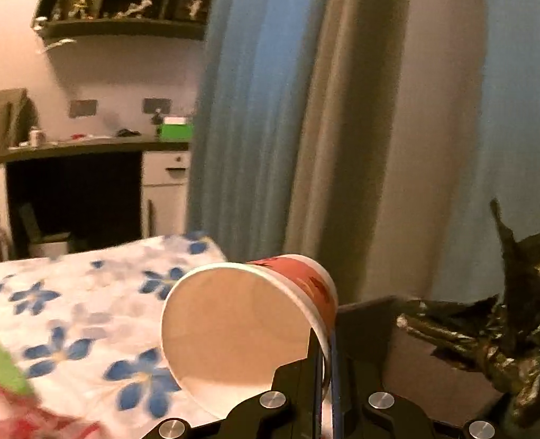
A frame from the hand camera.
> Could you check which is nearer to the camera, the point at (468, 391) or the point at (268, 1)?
the point at (468, 391)
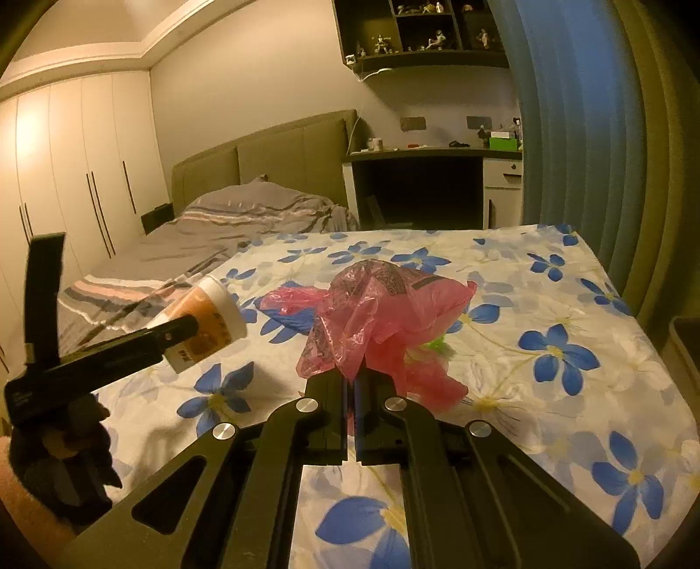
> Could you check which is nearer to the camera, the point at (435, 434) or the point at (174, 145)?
the point at (435, 434)
